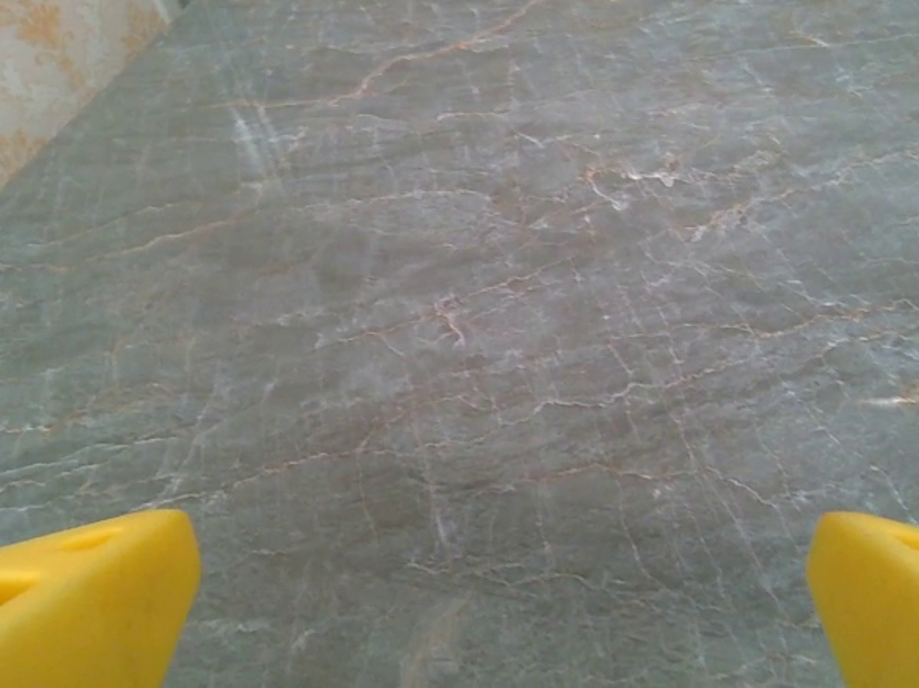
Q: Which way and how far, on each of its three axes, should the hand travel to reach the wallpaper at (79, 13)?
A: left by 0.252 metres, up by 0.074 metres, forward by 0.331 metres
